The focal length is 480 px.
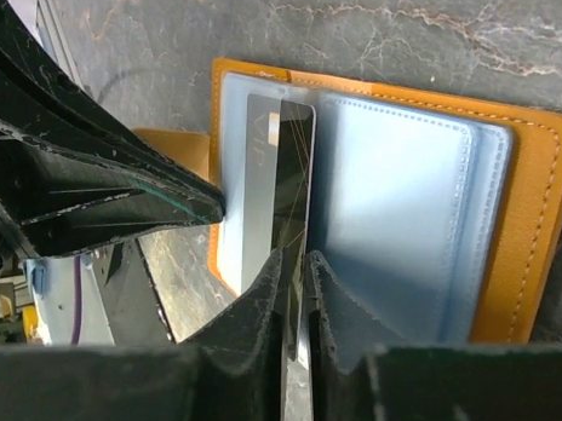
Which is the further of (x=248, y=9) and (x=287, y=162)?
(x=248, y=9)

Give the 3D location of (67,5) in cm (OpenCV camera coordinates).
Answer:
(-21.0, -20.2, 47.0)

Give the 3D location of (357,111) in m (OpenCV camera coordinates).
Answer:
(0.022, -0.029, 0.137)

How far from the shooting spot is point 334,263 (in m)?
0.152

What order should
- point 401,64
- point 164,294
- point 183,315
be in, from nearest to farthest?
point 401,64
point 183,315
point 164,294

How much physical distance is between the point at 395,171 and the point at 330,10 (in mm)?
63

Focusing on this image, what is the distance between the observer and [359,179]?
13.8cm

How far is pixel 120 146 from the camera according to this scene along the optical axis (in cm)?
19.1

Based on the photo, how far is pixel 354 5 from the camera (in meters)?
0.144

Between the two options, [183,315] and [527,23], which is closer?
[527,23]

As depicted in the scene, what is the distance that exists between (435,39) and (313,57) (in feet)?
0.171

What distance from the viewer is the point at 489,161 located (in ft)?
0.340

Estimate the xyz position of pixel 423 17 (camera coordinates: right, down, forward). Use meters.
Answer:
(0.038, -0.051, 0.123)

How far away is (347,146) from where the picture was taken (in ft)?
0.464

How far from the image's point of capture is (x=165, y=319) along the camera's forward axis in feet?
1.030

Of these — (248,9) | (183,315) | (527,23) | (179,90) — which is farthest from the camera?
(183,315)

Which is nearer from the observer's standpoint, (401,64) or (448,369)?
(448,369)

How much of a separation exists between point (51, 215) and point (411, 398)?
0.190 meters

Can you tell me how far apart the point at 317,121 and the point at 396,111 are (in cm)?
3.4

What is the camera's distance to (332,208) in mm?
150

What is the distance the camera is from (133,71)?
0.322 meters

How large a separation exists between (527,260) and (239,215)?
0.122 metres
